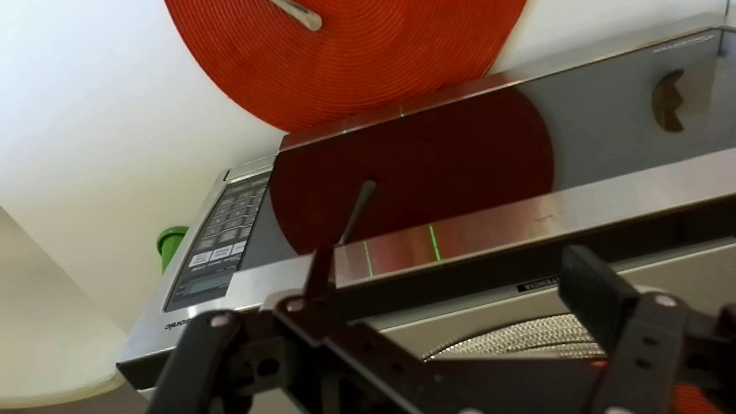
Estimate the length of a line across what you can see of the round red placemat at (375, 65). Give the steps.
True size ≈ 32.2 cm
Edge pixels: (200, 65), (489, 65)
Size in pixels = 489 - 200 = 289 px
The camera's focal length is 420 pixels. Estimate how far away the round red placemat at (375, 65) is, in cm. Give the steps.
Distance from the camera = focal length × true size / size in pixels = 420 × 32.2 / 289 = 46.8 cm
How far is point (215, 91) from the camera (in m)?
0.48
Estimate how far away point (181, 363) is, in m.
0.09
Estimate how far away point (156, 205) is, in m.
0.57
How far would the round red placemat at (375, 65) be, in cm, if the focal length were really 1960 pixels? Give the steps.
Distance from the camera = focal length × true size / size in pixels = 1960 × 32.2 / 289 = 218.4 cm
